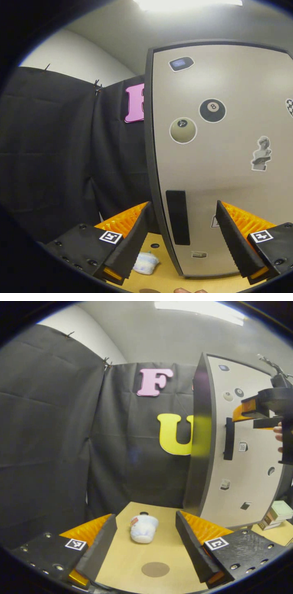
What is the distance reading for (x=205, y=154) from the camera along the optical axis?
195mm

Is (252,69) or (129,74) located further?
(129,74)

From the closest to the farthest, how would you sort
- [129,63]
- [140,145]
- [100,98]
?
[140,145], [100,98], [129,63]

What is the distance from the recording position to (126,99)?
1065 millimetres

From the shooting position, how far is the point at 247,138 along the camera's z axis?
0.162 metres

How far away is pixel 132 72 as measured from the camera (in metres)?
2.618

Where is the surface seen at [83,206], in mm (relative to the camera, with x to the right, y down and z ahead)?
(-552, 525, 874)

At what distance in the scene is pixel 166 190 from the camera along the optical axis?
0.218 meters

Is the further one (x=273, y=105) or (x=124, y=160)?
(x=124, y=160)

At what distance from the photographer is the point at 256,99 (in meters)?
0.152

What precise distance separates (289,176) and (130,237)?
26.8 centimetres

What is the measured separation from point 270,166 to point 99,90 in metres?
1.545

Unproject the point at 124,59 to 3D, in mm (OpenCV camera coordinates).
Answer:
(-644, -2072, 2217)

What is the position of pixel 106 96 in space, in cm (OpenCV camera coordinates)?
(-42.8, -54.1, 117.5)

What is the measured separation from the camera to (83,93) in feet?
3.718

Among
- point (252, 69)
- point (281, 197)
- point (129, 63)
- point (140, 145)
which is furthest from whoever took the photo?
point (129, 63)

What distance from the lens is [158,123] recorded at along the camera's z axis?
0.233m

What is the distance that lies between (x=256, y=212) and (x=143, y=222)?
0.696ft

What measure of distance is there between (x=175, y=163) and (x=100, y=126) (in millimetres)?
1039

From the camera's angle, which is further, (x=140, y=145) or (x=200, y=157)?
(x=140, y=145)

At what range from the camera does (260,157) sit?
0.151 metres

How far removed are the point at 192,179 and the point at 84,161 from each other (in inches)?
40.76

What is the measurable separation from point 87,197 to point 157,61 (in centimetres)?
110.6
